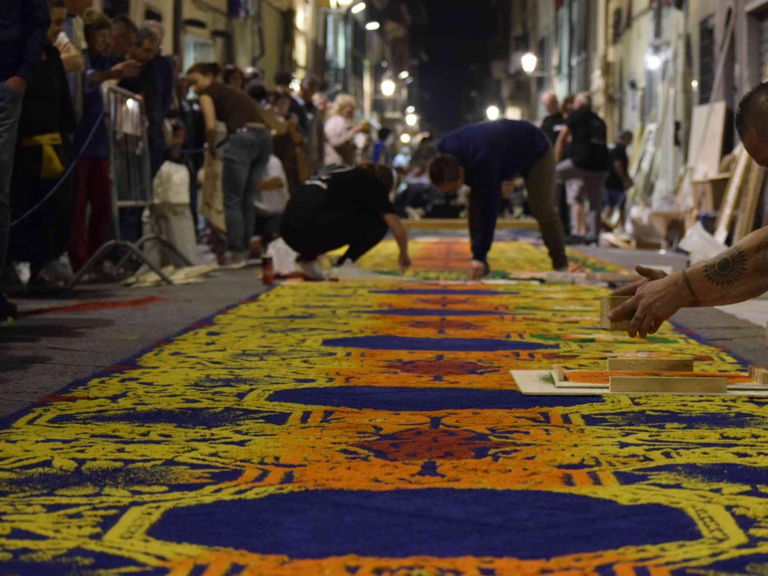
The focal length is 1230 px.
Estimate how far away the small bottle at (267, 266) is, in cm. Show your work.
Endpoints: (268, 252), (268, 285)
True size ≈ 21.5 cm
Apparent size = 285 − 252 = 33 px
Depth = focal length × true size / apparent size = 1230 × 21.5 / 33 = 801.4 cm
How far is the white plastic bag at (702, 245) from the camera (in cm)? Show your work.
Endpoints: (693, 223), (723, 251)
True size ≈ 28.1 cm
Apparent size = √((723 − 693)² + (251 − 223)²) = 41 px
Depth = focal length × true size / apparent size = 1230 × 28.1 / 41 = 843.0 cm
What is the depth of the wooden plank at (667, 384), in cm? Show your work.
Endpoints: (609, 383), (727, 385)
True size ≈ 34.1 cm
Apparent size = √((727 − 609)² + (385 − 383)²) = 118 px
Depth = focal length × true size / apparent size = 1230 × 34.1 / 118 = 355.4 cm
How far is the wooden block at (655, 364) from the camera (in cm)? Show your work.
Endpoints: (606, 363), (693, 365)
True size ≈ 26.3 cm
Apparent size = √((693 − 606)² + (365 − 363)²) = 87 px
Depth = focal length × true size / apparent size = 1230 × 26.3 / 87 = 371.8 cm
